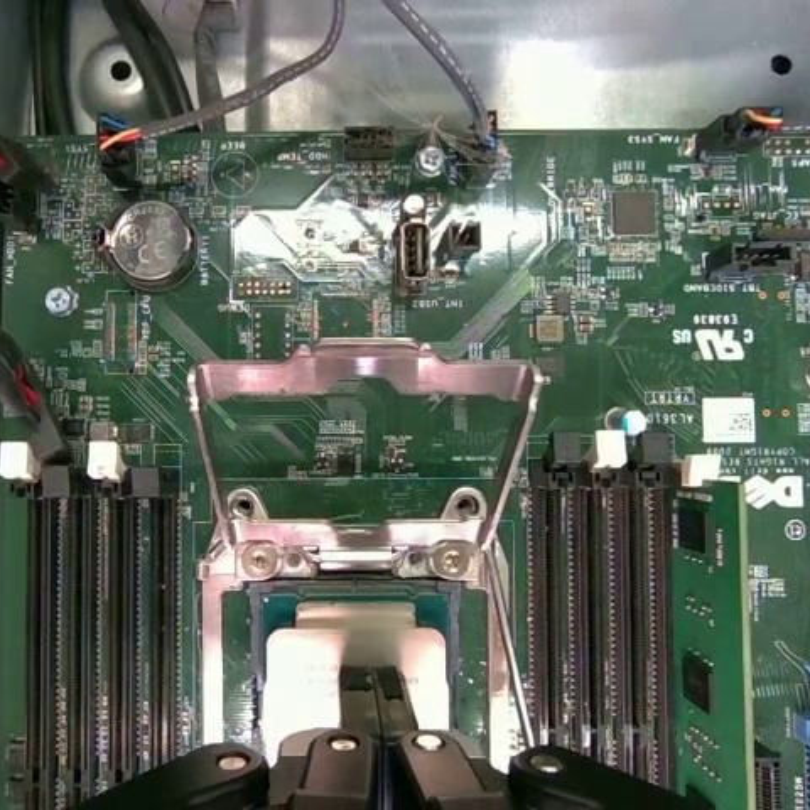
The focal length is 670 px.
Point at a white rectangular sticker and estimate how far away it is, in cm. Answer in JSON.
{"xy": [726, 414], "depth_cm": 16.7}
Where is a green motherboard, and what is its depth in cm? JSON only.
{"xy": [679, 291], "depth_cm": 16.9}
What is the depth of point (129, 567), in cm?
16.4
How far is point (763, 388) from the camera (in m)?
0.167
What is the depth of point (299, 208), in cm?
17.1
